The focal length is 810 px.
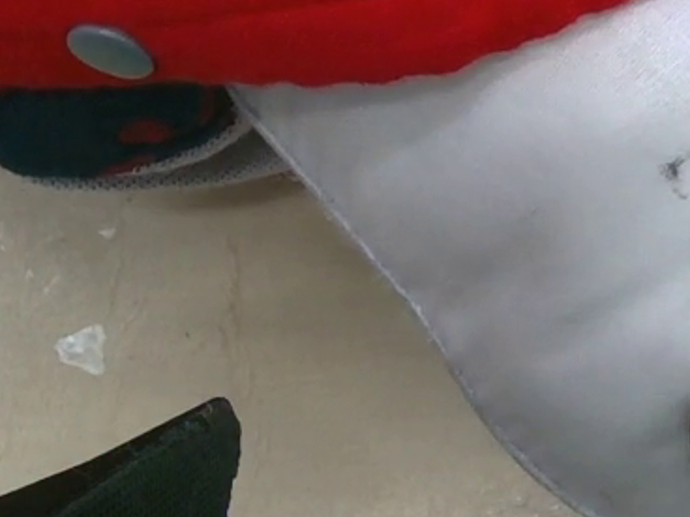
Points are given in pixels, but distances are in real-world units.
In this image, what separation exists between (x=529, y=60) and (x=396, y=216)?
0.038 meters

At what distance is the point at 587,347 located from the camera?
143 mm

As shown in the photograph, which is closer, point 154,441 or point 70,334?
point 154,441

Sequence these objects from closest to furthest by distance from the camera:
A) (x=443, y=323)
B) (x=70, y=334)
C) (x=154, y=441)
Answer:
(x=154, y=441)
(x=443, y=323)
(x=70, y=334)

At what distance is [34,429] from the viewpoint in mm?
305

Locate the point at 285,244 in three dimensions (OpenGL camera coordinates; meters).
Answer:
(-0.021, 0.005, -0.319)

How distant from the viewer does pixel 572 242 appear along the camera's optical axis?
0.447 feet

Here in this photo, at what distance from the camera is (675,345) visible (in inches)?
5.35

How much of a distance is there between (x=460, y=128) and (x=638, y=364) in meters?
0.053

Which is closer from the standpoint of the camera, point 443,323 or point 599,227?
point 599,227

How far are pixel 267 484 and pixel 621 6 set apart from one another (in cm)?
24.3

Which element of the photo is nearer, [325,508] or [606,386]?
[606,386]

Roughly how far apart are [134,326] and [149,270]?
0.068 ft

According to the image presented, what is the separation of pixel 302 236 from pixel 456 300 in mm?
172

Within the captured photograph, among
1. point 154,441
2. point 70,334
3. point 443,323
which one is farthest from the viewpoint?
point 70,334

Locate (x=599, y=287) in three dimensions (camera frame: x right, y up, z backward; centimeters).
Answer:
(4.5, -0.5, -13.8)

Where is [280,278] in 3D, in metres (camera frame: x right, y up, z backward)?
(-0.023, -0.008, -0.319)

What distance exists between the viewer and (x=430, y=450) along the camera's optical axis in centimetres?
32.8

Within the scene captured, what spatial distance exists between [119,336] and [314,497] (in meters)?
0.094

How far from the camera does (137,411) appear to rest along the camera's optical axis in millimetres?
311

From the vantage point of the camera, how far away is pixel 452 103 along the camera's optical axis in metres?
0.134

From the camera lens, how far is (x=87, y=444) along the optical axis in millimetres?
308

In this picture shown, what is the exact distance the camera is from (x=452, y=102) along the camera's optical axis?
0.440ft
